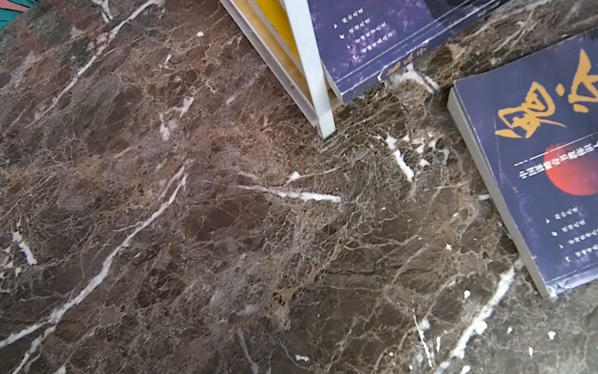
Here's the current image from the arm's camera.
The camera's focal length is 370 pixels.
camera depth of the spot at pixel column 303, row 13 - 196 mm
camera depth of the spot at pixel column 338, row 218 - 274 mm
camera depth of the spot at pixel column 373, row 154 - 285 mm
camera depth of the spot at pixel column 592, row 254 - 209 mm
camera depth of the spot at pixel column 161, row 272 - 294 mm
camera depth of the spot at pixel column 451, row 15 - 231 mm
